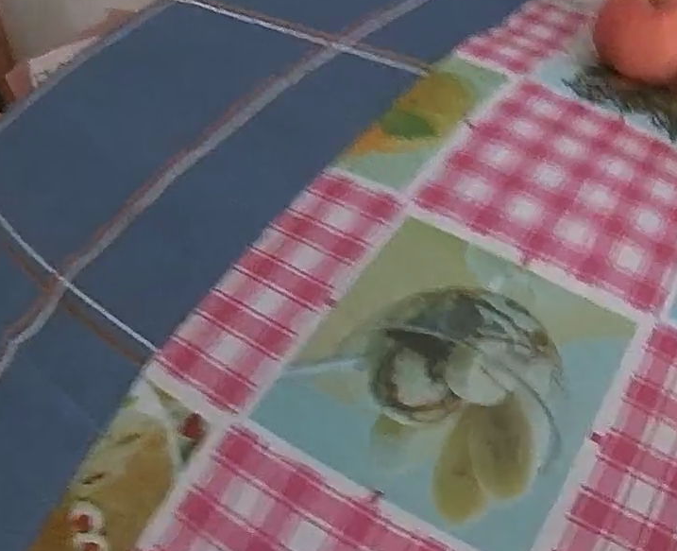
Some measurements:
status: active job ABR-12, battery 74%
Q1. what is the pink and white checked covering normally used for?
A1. Covering a table

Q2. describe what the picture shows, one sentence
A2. A pink and white checked cloth with food-themed picture panels lies next to a blue cloth with crossing stripes, with a round reddish-orange shape at the top right.

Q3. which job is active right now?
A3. The active job is ABR-12.

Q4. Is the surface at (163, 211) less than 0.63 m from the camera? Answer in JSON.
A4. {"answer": true}

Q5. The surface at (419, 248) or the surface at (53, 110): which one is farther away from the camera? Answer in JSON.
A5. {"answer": "surface at (53, 110)"}

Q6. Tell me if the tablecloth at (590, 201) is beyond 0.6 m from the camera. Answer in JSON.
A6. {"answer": false}

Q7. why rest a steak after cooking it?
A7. So it keeps its juices

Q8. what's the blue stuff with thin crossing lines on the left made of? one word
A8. Fabric

